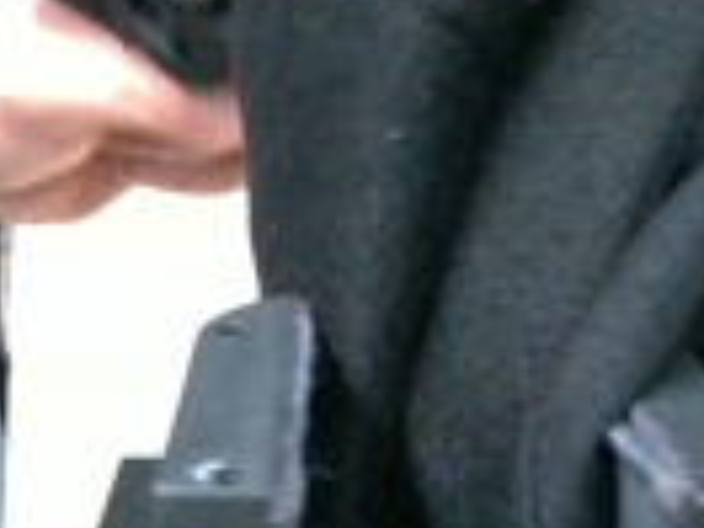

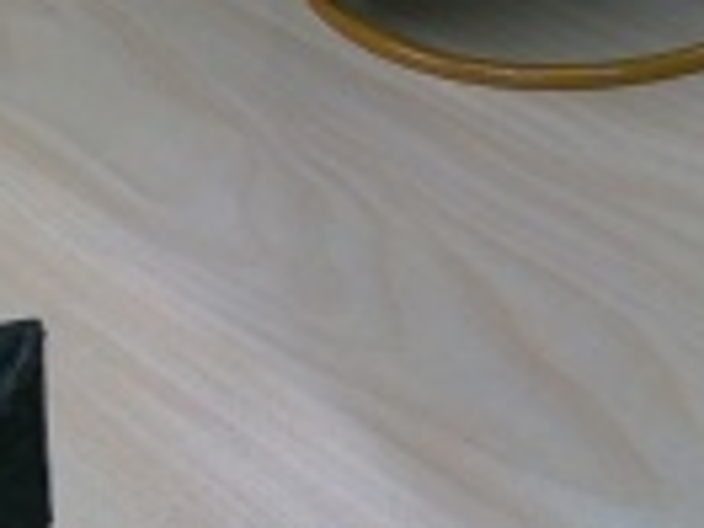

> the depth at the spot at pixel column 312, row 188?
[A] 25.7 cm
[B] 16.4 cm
A
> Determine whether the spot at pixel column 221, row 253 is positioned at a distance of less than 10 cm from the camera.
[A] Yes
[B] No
B
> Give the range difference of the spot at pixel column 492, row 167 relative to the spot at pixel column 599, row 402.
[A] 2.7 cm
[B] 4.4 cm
B
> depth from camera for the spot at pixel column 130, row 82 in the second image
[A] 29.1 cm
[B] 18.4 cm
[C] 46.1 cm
A
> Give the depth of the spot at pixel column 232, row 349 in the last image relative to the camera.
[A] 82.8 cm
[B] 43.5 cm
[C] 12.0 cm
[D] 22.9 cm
D
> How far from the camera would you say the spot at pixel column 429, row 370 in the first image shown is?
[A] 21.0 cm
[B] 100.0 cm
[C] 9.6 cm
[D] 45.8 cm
C
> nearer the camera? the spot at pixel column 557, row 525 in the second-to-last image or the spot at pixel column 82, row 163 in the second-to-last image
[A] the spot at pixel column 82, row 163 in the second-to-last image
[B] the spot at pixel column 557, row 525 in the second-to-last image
B
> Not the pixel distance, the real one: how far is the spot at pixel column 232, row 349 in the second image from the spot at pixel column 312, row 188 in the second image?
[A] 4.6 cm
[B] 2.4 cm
A
